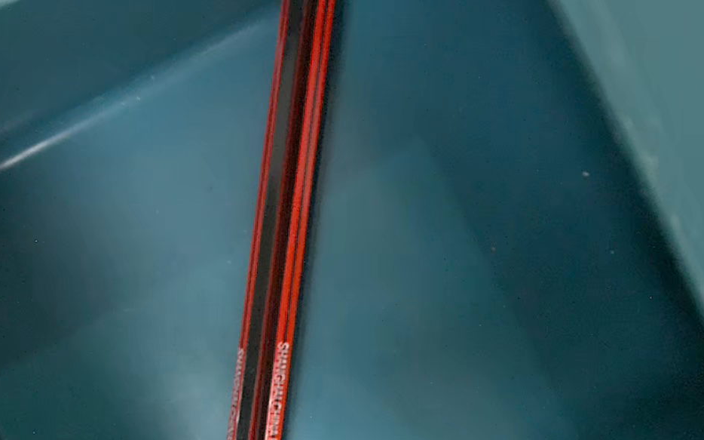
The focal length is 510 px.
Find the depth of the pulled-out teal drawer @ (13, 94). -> The camera is 10.0 cm from the pulled-out teal drawer @ (13, 94).
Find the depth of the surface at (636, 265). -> The camera is 15.0 cm from the surface at (636, 265).
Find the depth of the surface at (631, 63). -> The camera is 7.3 cm from the surface at (631, 63).
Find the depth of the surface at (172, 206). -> The camera is 13.0 cm from the surface at (172, 206).
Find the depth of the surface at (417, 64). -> The camera is 14.0 cm from the surface at (417, 64).
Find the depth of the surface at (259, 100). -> The camera is 13.3 cm from the surface at (259, 100).
